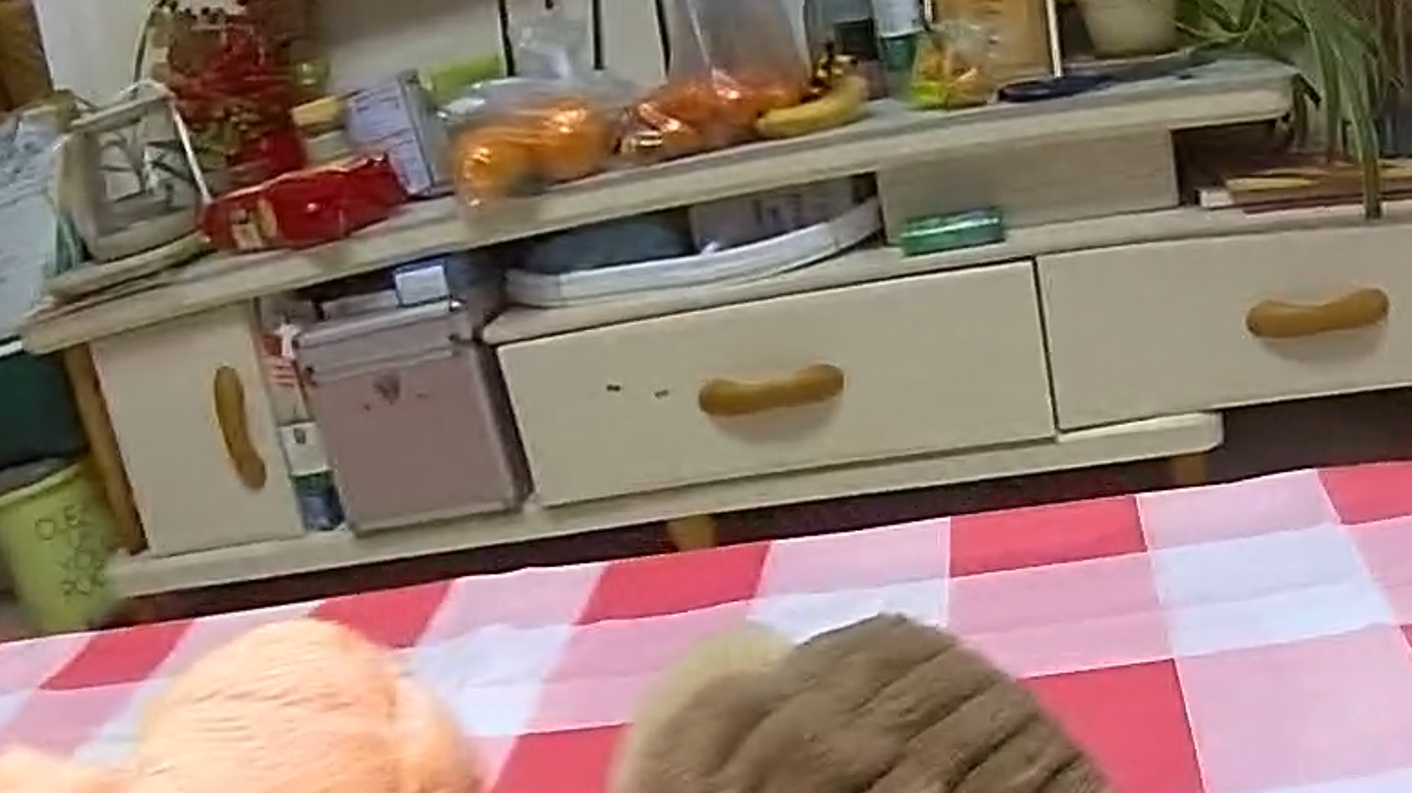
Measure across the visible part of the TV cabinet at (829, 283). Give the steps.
Actual size ~ 34.6 cm
Endpoints: (811, 139), (856, 495)
Size in pixels = sqrt((856 - 811)**2 + (495 - 139)**2) = 359 px
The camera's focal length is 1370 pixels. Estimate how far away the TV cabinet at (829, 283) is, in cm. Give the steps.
Depth = focal length * actual size / size in pixels = 1370 * 34.6 / 359 = 132.0 cm
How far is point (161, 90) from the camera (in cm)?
135.9
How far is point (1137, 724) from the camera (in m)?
0.287
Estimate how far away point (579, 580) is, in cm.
40.2
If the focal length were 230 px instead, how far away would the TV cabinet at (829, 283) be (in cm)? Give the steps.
Depth = focal length * actual size / size in pixels = 230 * 34.6 / 359 = 22.2 cm
